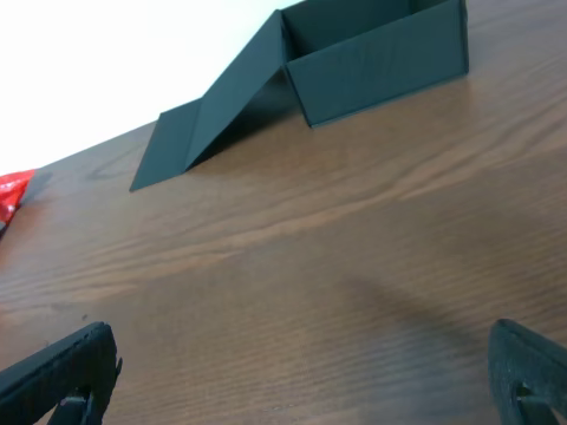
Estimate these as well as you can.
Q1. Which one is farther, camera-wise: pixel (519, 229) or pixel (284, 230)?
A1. Pixel (284, 230)

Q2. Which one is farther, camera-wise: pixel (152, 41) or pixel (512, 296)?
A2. Pixel (152, 41)

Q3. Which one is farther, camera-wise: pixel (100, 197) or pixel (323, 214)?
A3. Pixel (100, 197)

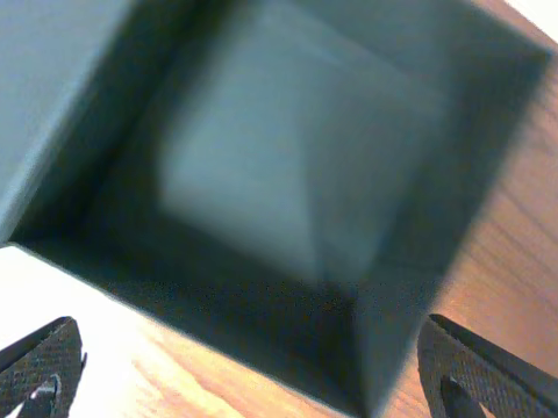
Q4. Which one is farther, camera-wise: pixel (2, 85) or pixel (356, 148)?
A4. Pixel (356, 148)

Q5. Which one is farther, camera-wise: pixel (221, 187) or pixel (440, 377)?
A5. Pixel (221, 187)

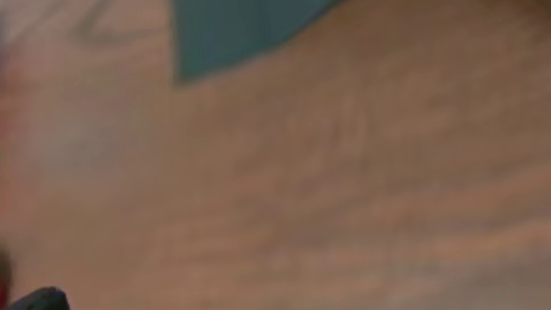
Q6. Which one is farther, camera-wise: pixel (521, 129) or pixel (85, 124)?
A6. Pixel (85, 124)

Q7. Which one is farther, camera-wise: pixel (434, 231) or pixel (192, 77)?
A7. Pixel (192, 77)

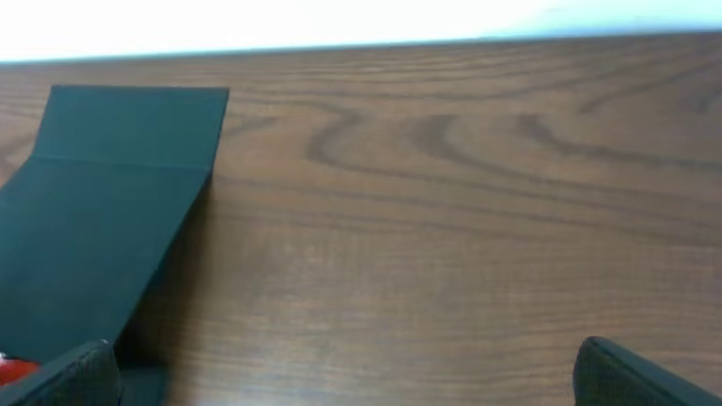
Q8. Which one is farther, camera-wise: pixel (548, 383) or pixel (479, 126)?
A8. Pixel (479, 126)

